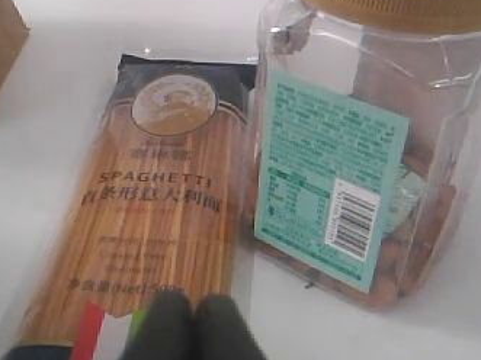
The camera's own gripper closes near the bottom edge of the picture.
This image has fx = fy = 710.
which direction should the robot hand go, and how much, to face the jar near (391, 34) straight on
A) right 8 cm / up 2 cm B) left 8 cm / down 2 cm C) right 8 cm / down 2 cm D) left 8 cm / up 2 cm
A)
Lateral offset direction of the spaghetti packet relative to the TCP: left or right?
A) left B) right
A)
sideways offset the green label vs gripper
A) right 6 cm B) left 6 cm
A)
What's the forward offset of the green label from the fingertips along the tool axis?
A) 10 cm B) 19 cm
B)
Along the direction of approach, how far does the spaghetti packet lie ahead of the tips?
A) 14 cm B) 21 cm C) 51 cm D) 33 cm
B)
